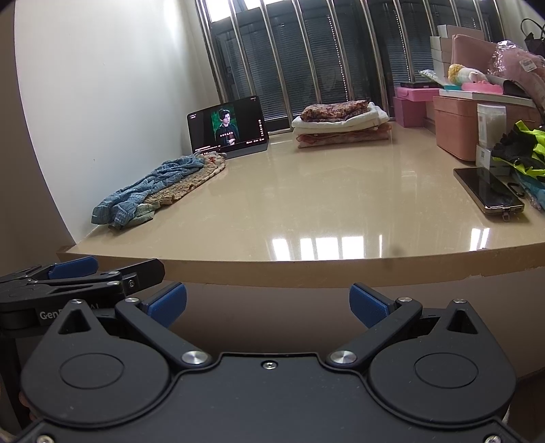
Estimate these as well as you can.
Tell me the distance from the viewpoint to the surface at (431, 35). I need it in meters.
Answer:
0.605
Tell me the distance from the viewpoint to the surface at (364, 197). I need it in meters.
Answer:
0.365
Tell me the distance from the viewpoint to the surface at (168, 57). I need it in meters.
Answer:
0.790
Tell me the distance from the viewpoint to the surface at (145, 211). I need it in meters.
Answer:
0.495
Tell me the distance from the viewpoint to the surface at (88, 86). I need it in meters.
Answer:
0.488
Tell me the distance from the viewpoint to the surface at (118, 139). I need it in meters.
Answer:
0.616
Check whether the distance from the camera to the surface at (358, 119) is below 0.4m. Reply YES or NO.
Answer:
NO
